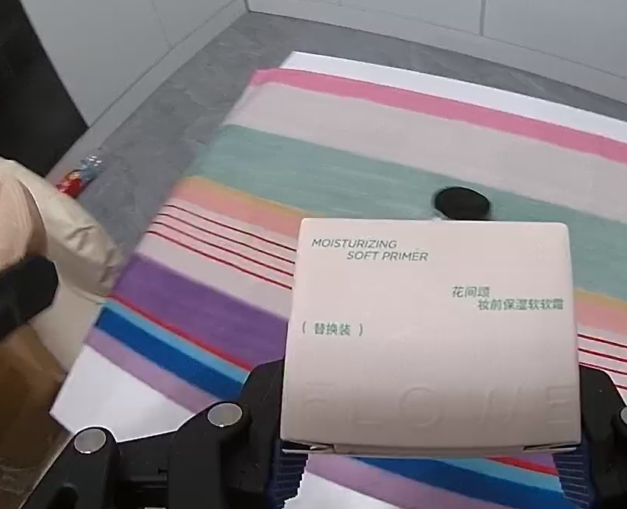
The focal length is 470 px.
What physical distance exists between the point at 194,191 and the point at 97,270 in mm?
142

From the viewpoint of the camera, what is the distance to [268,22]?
4.971 ft

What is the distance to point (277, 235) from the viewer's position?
46.0 cm

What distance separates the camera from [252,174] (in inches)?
20.01

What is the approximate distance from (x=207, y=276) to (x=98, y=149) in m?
1.110

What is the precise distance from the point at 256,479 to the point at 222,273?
0.385 m

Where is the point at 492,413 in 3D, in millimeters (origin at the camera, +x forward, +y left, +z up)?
(72, -29, -28)

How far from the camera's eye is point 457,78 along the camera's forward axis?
118.8 cm

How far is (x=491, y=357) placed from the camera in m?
0.074

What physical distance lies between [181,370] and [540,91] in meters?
1.149

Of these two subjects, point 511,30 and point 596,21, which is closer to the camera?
point 596,21

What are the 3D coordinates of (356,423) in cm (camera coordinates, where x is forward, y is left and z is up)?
(7.7, -0.6, -2.9)

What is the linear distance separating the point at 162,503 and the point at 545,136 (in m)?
0.505

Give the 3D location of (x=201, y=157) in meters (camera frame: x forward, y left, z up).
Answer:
(0.545, 0.137, 0.112)

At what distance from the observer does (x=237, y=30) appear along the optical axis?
152.7 centimetres

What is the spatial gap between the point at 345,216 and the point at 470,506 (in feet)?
0.936

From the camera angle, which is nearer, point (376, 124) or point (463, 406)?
point (463, 406)

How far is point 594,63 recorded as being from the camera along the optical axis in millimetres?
995

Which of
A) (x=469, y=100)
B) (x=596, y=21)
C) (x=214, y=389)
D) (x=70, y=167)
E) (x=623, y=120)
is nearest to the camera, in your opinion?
(x=214, y=389)

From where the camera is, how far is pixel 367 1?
1.279 meters

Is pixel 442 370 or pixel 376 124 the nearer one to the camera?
pixel 442 370

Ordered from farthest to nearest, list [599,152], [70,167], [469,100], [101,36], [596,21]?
[70,167]
[101,36]
[596,21]
[469,100]
[599,152]

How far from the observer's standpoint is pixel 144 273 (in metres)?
0.469
